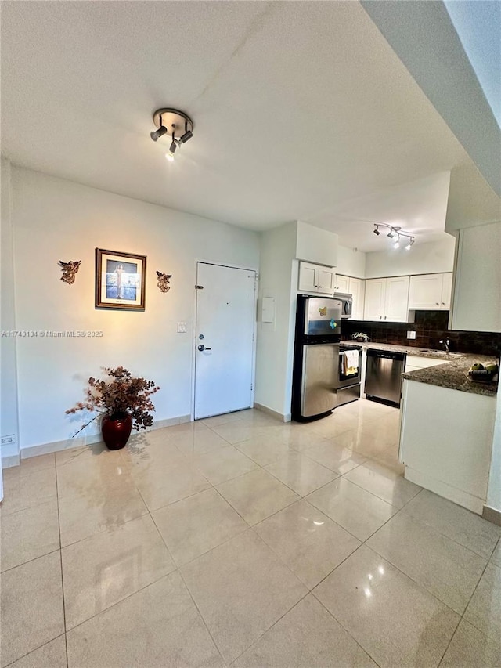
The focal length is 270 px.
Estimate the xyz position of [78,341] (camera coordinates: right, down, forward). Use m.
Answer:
(-1.69, 0.08, 2.62)

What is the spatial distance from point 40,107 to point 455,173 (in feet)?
9.09

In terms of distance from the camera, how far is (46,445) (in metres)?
2.52

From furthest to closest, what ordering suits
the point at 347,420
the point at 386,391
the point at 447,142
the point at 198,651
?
the point at 386,391, the point at 347,420, the point at 447,142, the point at 198,651

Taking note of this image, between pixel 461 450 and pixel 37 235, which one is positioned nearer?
pixel 461 450

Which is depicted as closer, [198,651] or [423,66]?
[423,66]

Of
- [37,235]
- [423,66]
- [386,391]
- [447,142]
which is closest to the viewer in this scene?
[423,66]

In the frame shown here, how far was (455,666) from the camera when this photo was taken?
107 cm

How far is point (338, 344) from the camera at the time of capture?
3836 mm

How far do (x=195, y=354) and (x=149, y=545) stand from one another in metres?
2.06

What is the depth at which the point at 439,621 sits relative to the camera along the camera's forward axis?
122 cm

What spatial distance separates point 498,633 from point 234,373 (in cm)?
298

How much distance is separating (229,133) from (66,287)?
199 centimetres

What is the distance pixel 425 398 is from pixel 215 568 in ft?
6.37

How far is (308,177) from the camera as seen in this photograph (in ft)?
7.29

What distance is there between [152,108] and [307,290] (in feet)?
8.13

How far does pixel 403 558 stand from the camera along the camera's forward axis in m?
1.53

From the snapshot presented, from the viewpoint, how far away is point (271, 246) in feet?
11.9

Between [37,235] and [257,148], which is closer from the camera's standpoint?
[257,148]

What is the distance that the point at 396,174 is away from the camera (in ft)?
6.86

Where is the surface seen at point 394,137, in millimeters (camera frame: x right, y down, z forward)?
(900, -1225, 1664)

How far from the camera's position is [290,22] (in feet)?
3.44

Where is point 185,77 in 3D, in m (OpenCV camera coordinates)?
(-0.32, -1.27, 1.32)
